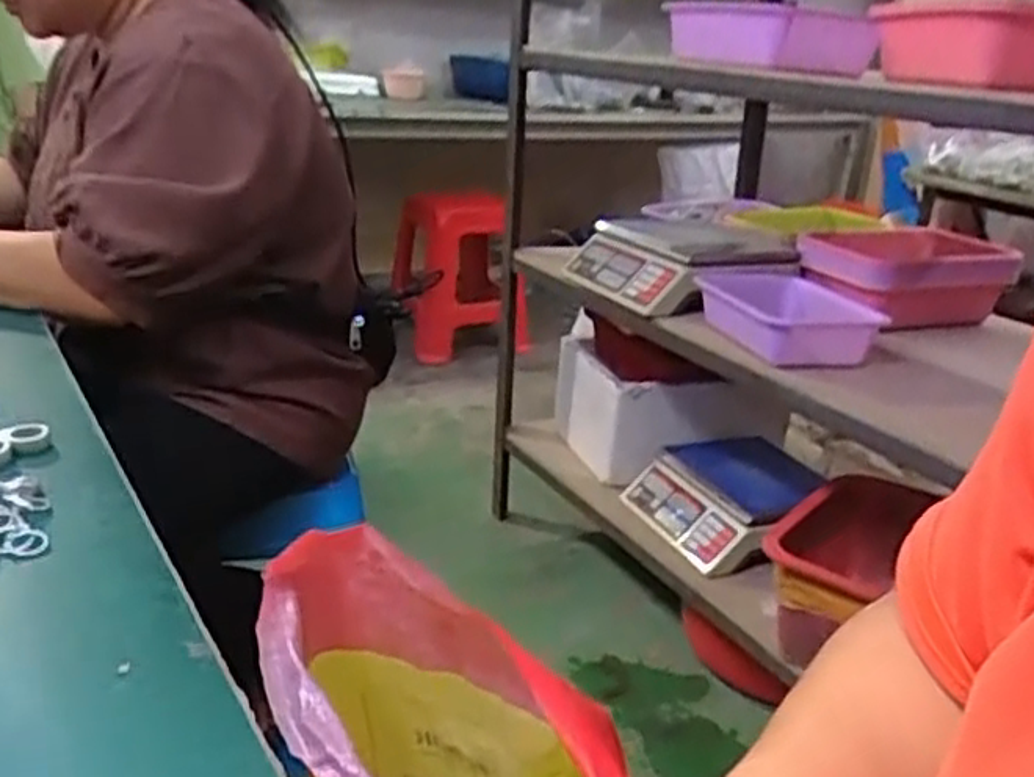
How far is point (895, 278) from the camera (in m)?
1.460
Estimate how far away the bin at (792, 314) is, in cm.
137.4
